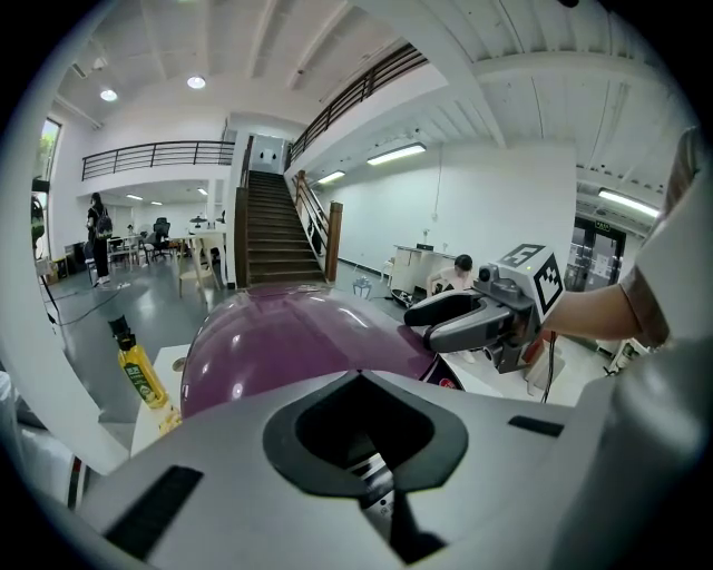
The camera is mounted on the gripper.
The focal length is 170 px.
- For pixel (218,217) and pixel (416,227), whose distance to the camera is larger? Use a full sentence.
- Of pixel (218,217) and pixel (416,227), the one sitting further away is pixel (218,217).
- Depth of pixel (313,275) from the viewer? Round it. Use a full sentence.
- In this image, the depth of pixel (313,275) is roughly 282 centimetres.
- Check if pixel (310,188) is closer to camera than pixel (303,267).
- No.
- In three-dimensional space, how far apart are pixel (310,188) and pixel (251,187)? Round it. Use a full sentence.
- The Euclidean distance from pixel (310,188) to pixel (251,187) measures 183 centimetres.
